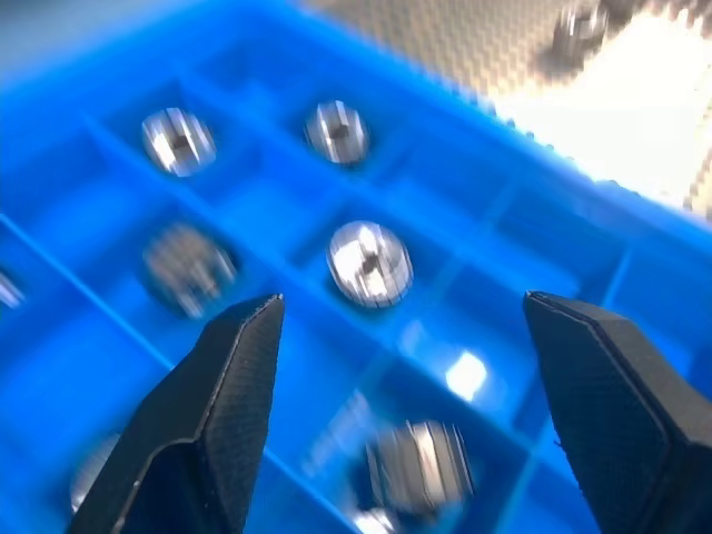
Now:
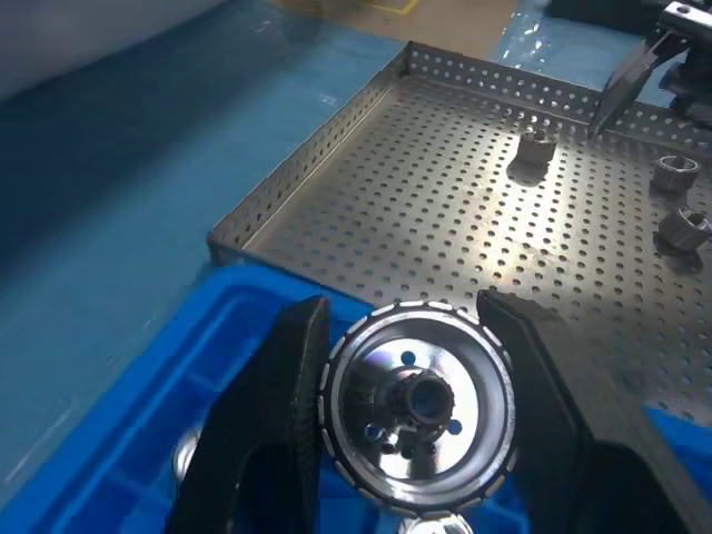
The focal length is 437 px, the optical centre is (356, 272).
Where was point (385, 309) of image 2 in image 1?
moved
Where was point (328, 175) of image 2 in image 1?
out of view
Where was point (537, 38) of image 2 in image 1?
out of view
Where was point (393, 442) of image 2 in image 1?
moved
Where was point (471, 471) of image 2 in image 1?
moved
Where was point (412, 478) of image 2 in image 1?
moved
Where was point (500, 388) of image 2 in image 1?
moved
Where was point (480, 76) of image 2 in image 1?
out of view
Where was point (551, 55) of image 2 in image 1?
out of view
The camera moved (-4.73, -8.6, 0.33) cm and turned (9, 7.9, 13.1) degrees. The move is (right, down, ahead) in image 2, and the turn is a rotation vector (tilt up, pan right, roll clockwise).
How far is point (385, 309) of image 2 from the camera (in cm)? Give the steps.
In image 1: it moved, so can't triangulate
Depth by eye: about 8.8 cm
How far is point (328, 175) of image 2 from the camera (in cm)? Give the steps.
In image 1: out of view, so can't triangulate
Depth by eye: about 39.5 cm
